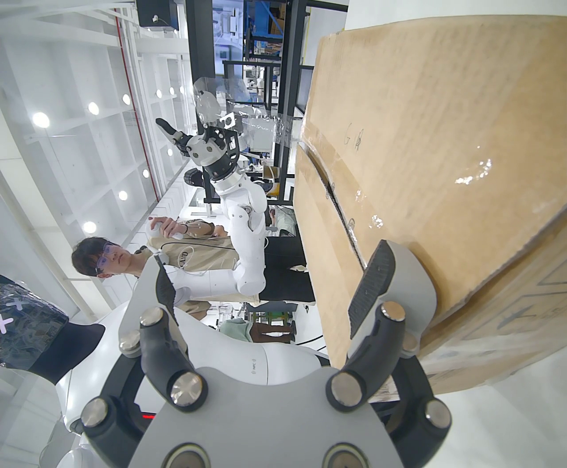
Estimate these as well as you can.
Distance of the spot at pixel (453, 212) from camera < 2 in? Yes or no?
No

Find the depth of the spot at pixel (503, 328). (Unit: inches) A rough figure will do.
3 in, roughly.

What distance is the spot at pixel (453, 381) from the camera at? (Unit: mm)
I'd estimate 147 mm.

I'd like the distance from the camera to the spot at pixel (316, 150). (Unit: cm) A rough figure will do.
24 cm or so.

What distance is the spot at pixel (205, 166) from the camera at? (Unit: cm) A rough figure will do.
The depth is 44 cm.

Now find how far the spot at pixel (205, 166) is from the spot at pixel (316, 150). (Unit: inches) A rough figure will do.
Roughly 11 in in a straight line.

